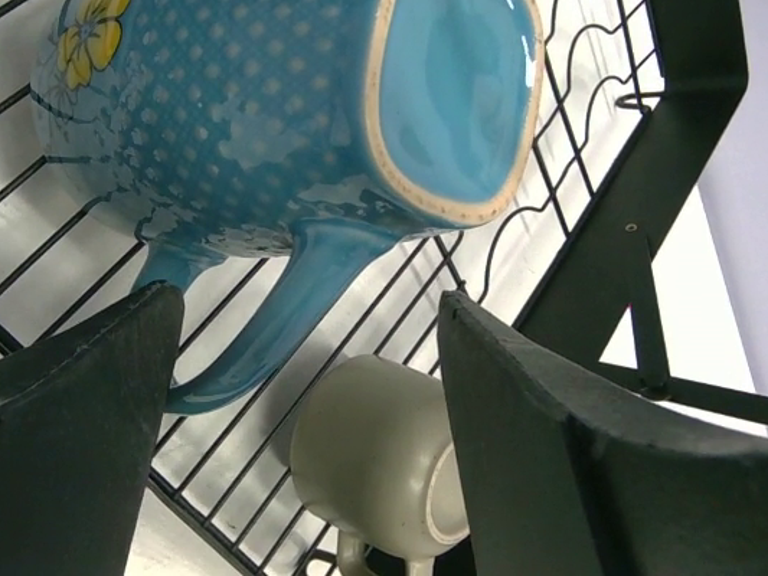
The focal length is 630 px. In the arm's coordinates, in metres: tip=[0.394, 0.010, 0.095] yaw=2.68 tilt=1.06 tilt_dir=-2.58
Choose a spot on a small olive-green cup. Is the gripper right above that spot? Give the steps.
Small olive-green cup: pixel (381, 452)
Spot straight below the gripper: (138, 280)
Error right in the picture ≈ 0.055 m
Error up in the picture ≈ -0.056 m
Picture right, in the arm's axes = (cos(yaw), sin(yaw)) = (cos(2.68), sin(2.68)) = (-0.895, 0.445)
Picture up, in the arm's axes = (-sin(yaw), cos(yaw)) = (-0.445, -0.895)
Move = error right * picture right + error up * picture up = 0.055 * (-0.895, 0.445) + (-0.056) * (-0.445, -0.895) = (-0.024, 0.075) m
Goal = tip + move = (0.394, 0.010) + (-0.024, 0.075) = (0.370, 0.085) m
Length of the move = sqrt((-0.024)^2 + 0.075^2) = 0.079 m
Lined up (within 0.02 m)? 0.079 >= 0.02, so no
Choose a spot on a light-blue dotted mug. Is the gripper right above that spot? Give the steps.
Light-blue dotted mug: pixel (258, 87)
Spot straight below the gripper: (138, 280)
Error right in the picture ≈ -0.031 m, ignoring height (the point only appears right of the landing spot because of the viewpoint)
Error up in the picture ≈ 0.045 m
Picture right, in the arm's axes = (cos(yaw), sin(yaw)) = (cos(2.68), sin(2.68)) = (-0.895, 0.445)
Picture up, in the arm's axes = (-sin(yaw), cos(yaw)) = (-0.445, -0.895)
Move = error right * picture right + error up * picture up = -0.031 * (-0.895, 0.445) + 0.045 * (-0.445, -0.895) = (0.008, -0.054) m
Goal = tip + move = (0.394, 0.010) + (0.008, -0.054) = (0.402, -0.044) m
Length of the move = sqrt(0.008^2 + (-0.054)^2) = 0.055 m
Lined up (within 0.02 m)? 0.055 >= 0.02, so no
